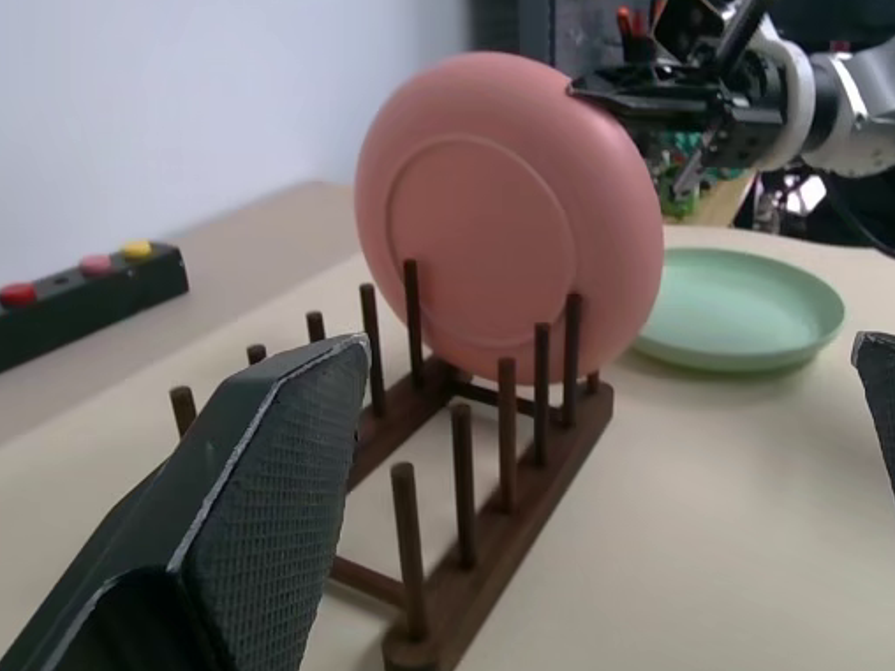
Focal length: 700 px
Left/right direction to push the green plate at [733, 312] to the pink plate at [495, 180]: left.
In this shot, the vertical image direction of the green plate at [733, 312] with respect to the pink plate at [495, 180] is down.
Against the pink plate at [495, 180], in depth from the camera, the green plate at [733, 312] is farther.
